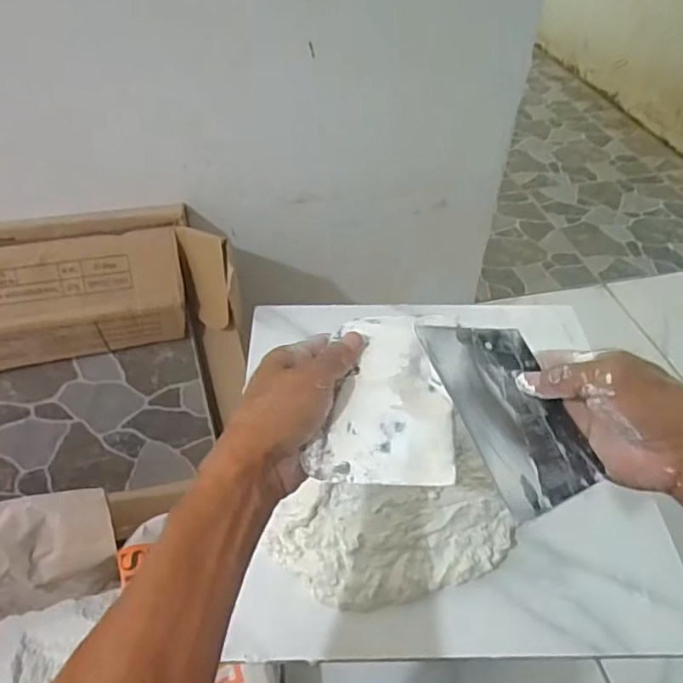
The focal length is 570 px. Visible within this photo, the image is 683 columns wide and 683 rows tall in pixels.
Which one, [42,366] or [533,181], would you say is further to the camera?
[533,181]

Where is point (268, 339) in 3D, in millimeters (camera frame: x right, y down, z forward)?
(-86, -2, 664)

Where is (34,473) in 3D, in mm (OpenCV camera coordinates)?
(-451, 194, 834)

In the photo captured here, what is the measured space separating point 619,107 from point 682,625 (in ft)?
5.779

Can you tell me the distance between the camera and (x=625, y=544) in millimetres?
501

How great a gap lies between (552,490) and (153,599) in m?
0.230

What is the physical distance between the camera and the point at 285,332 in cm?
67.3

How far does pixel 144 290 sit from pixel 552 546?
54.5 centimetres

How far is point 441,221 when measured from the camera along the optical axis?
0.866m

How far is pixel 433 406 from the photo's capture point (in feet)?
1.180

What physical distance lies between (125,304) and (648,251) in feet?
3.796

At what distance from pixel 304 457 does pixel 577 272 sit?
108.9 cm

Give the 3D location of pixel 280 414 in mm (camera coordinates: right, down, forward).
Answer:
(-36, 43, 336)

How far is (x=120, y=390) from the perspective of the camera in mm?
813

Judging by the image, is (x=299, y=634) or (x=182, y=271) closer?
(x=299, y=634)

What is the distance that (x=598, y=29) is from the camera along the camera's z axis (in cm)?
182.5

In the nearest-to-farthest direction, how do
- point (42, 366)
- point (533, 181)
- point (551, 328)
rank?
1. point (551, 328)
2. point (42, 366)
3. point (533, 181)

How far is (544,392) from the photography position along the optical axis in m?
0.378

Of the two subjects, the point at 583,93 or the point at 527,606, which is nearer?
the point at 527,606

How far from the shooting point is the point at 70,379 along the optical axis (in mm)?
786

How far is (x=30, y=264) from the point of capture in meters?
0.704

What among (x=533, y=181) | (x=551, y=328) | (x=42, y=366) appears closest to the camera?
(x=551, y=328)

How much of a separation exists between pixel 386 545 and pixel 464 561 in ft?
0.216
